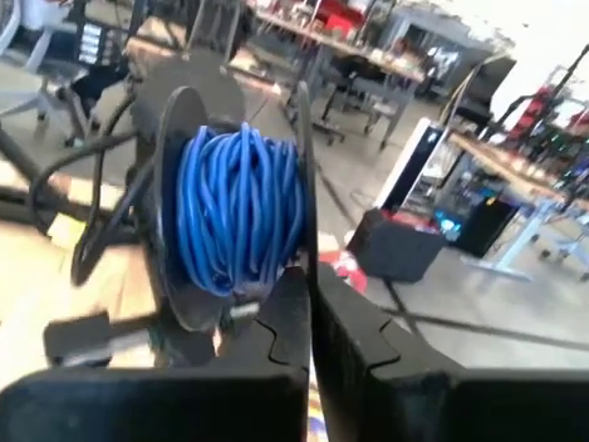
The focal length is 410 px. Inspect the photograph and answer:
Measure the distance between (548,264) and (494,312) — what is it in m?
1.57

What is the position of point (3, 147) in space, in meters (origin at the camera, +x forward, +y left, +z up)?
(0.560, 0.427, 0.107)

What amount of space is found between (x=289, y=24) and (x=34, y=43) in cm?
308.9

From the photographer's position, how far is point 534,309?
3.17 meters

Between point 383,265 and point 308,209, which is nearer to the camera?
point 308,209

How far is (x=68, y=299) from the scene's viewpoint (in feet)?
1.75

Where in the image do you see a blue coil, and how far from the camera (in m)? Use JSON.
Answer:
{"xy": [239, 201], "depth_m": 0.117}

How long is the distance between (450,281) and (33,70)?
10.014ft

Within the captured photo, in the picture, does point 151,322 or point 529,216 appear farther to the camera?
point 529,216

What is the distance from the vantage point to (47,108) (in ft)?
8.58

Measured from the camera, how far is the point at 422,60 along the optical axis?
504.7 cm

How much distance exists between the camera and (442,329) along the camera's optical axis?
8.076 ft

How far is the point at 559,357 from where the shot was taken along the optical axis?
2706mm

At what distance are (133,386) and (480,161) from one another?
3861 millimetres

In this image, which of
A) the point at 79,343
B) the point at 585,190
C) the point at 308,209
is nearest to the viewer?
the point at 308,209

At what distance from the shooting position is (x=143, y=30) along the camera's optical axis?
6.923 ft

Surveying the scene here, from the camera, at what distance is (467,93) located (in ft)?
13.83

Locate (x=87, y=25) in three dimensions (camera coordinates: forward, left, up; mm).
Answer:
(1936, 1037, 976)
